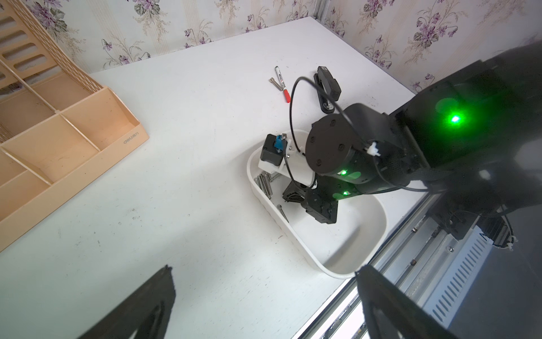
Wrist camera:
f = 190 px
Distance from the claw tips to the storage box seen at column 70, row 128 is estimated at 42.7 cm.
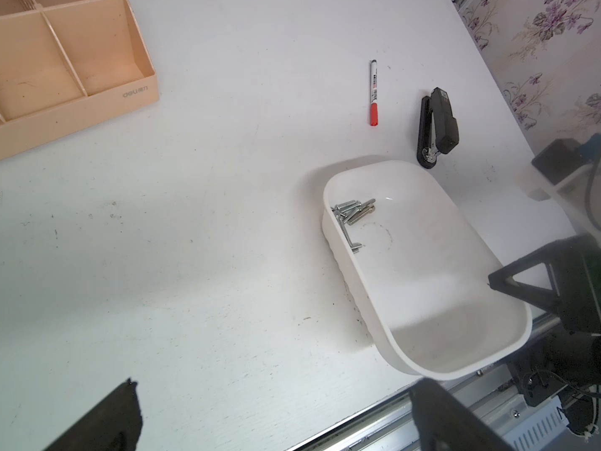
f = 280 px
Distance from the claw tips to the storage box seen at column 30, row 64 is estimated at 40.9 cm.
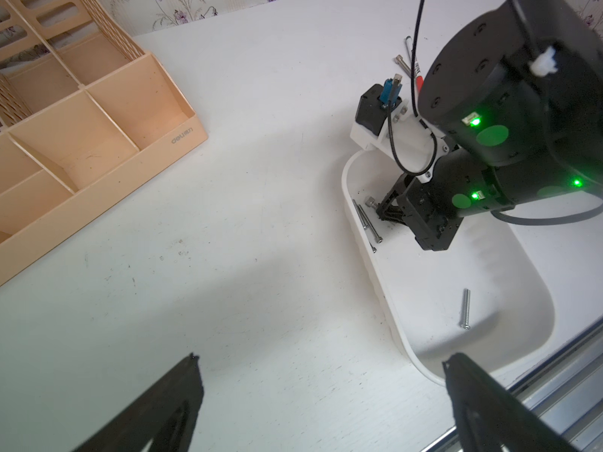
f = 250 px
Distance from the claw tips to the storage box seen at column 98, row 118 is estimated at 38.0 cm.
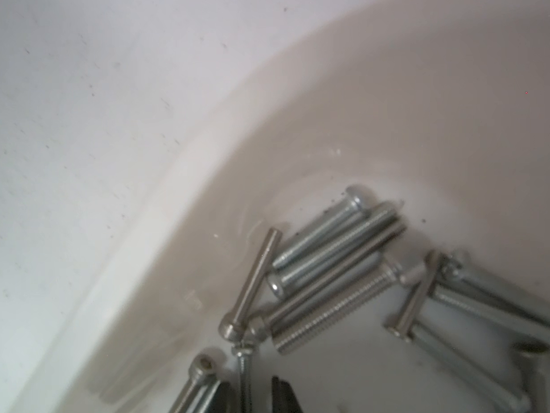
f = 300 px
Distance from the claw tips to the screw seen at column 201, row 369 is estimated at 1.7 cm.
